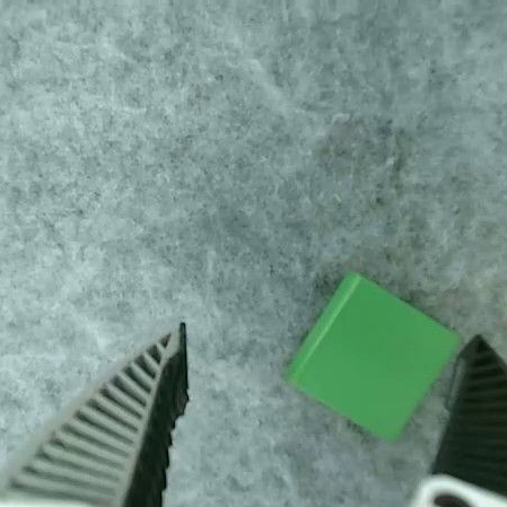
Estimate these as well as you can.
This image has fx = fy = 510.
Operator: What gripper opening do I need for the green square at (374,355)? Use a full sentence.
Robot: To grasp the green square at (374,355), the gripper must open about 0.034 m.
